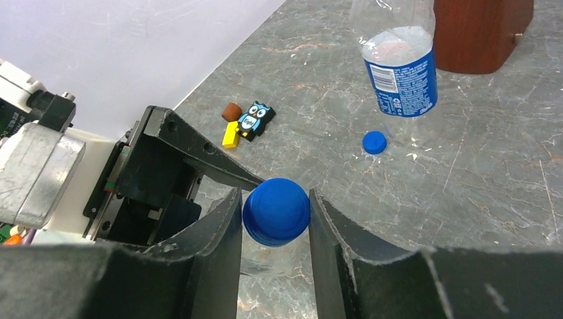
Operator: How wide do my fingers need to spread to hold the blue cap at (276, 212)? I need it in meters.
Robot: 0.032 meters
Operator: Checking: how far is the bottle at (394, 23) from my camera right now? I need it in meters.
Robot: 0.224 meters
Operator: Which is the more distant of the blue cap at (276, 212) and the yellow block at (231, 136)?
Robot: the yellow block
